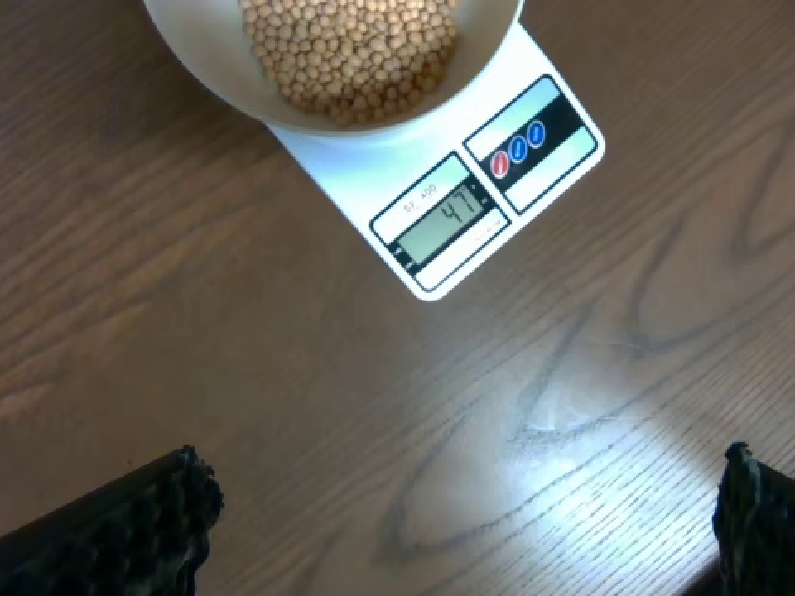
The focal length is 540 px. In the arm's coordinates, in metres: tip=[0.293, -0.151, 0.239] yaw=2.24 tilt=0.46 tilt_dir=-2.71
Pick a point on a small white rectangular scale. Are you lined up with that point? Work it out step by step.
Small white rectangular scale: at (327, 158)
Where the gripper would land: (424, 348)
Error right in the picture: about -0.057 m
Error up in the picture: about 0.112 m
Picture right, in the arm's axes = (cos(yaw), sin(yaw)) = (cos(2.24), sin(2.24)) = (-0.620, 0.784)
Picture up, in the arm's axes = (-sin(yaw), cos(yaw)) = (-0.784, -0.620)
Move = error right * picture right + error up * picture up = -0.057 * (-0.620, 0.784) + 0.112 * (-0.784, -0.620) = (-0.052, -0.114) m
Goal = tip + move = (0.293, -0.151) + (-0.052, -0.114) = (0.241, -0.265) m
Length of the move = sqrt((-0.052)^2 + (-0.114)^2) = 0.125 m
Lined up (within 0.02 m)? 0.125 >= 0.02, so no
